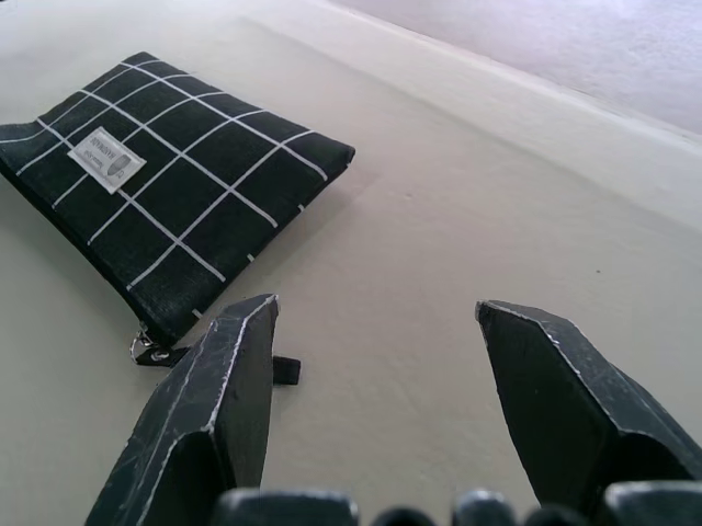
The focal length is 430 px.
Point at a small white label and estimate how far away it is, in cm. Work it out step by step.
Location: (101, 153)
Edges: (91, 175), (120, 143)
Size in the image = sqrt((120 - 91)**2 + (175 - 143)**2) = 43 px
Actual size ~ 2.3 cm
Distance from the camera = focal length * actual size / size in the image = 430 * 2.3 / 43 = 23.0 cm
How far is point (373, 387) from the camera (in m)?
0.154
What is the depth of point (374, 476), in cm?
13.8
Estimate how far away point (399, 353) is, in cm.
15.9
